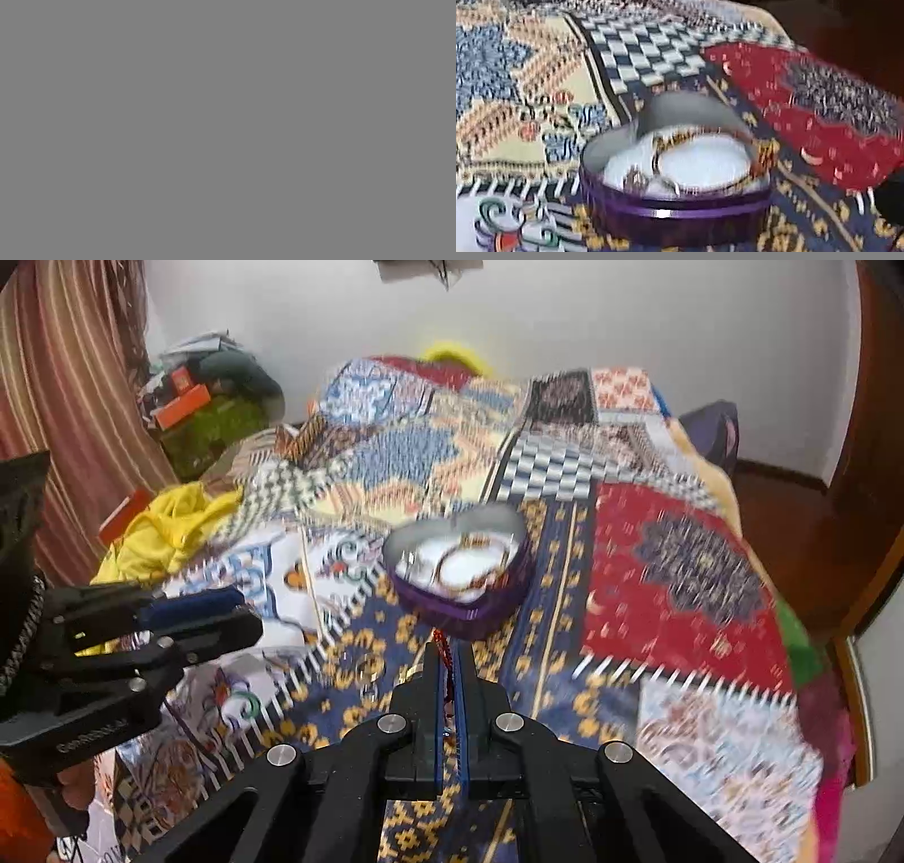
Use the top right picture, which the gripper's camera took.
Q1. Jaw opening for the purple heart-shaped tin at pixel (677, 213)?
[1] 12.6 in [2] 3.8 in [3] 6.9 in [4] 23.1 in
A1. 2

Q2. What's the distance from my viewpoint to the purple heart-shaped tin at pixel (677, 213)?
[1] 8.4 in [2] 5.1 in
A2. 1

